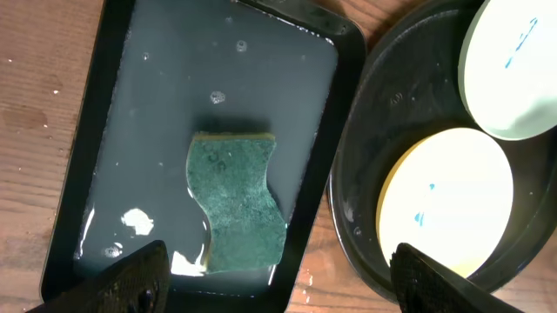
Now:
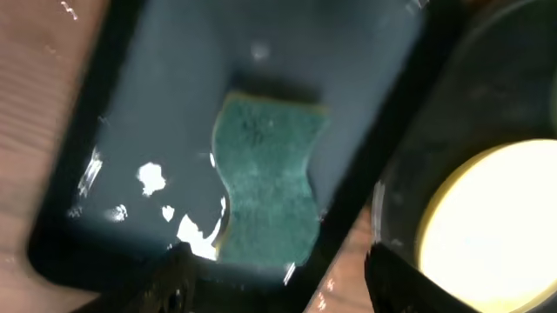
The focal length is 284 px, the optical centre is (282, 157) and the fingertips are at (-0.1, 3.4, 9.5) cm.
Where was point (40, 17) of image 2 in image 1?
[33, 103]
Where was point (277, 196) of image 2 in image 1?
[246, 211]
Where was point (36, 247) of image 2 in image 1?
[46, 290]
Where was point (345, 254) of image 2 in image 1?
[314, 249]
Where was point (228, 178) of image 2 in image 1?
[204, 203]
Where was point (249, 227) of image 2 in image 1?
[228, 240]
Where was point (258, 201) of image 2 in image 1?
[232, 217]
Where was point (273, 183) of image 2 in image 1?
[241, 200]
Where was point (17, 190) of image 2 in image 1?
[26, 245]
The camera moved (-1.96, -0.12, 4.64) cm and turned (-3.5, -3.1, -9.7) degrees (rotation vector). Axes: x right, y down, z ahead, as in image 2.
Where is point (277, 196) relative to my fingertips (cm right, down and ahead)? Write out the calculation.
In image 1: (246, 211)
Lens distortion: small
Corrected for the turn = (246, 211) rotated by (3.5, 3.1, 9.7) degrees = (255, 188)
Parallax in x = 255 - 277 = -22 px
Pixels from centre = 255 - 282 = -27 px
Depth = (focal length * move right - pixels from centre * move ahead) / parallax = (284 * (-1.96) - (-27) * 4.64) / (-22) = (-556.64 - (-125.28)) / (-22) = -431.36 / (-22) = 19.6 cm
Right of the camera = (x - centre x) * depth / focal length = (277 - 282) * 19.6 / 284 = -0.3 cm
Down from the camera = (y - centre y) * depth / focal length = (196 - 157) * 19.6 / 284 = 2.7 cm
From the fingertips = (right, down, depth) - fingertips = (-0.3, 2.7, 19.6) - (-0.1, 3.4, 9.5) = (-0.2, -0.7, 10.1) cm
Is that point where the fingertips would close? no
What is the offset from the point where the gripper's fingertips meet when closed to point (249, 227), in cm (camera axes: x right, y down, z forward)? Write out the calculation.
In image 1: (228, 240)
Lens distortion: small
Corrected for the turn = (228, 240) rotated by (3.5, 3.1, 9.7) degrees = (233, 212)
Parallax in x = 233 - 249 = -16 px
Pixels from centre = 233 - 282 = -49 px
Depth = (focal length * move right - pixels from centre * move ahead) / parallax = (284 * (-1.96) - (-49) * 4.64) / (-16) = (-556.64 - (-227.36)) / (-16) = -329.28 / (-16) = 20.6 cm
Right of the camera = (x - centre x) * depth / focal length = (249 - 282) * 20.6 / 284 = -2.4 cm
Down from the camera = (y - centre y) * depth / focal length = (227 - 157) * 20.6 / 284 = 5.1 cm
From the fingertips = (right, down, depth) - fingertips = (-2.4, 5.1, 20.6) - (-0.1, 3.4, 9.5) = (-2.3, 1.7, 11.1) cm
Is that point where the fingertips would close? no
